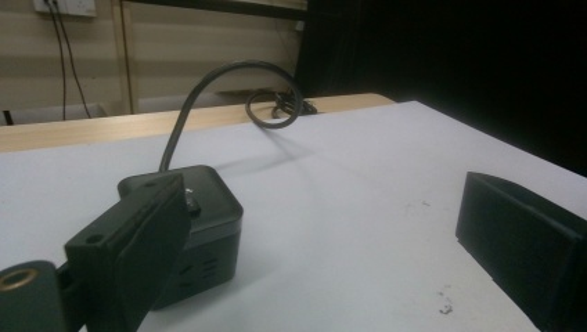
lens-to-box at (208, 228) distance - 16.2 centimetres.
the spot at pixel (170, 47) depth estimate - 134.1 centimetres.
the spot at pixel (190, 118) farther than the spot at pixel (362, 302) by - 22.0 centimetres.
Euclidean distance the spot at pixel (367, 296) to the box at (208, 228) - 12.4 centimetres.
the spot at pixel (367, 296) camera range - 21.1 centimetres.
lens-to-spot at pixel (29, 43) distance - 103.3 centimetres.
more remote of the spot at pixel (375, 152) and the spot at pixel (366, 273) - The spot at pixel (375, 152).
